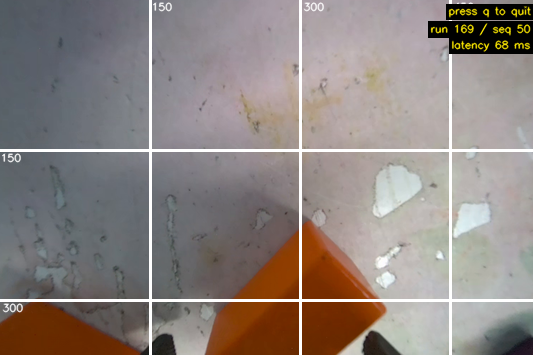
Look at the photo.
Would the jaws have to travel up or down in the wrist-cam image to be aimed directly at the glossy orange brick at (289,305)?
up
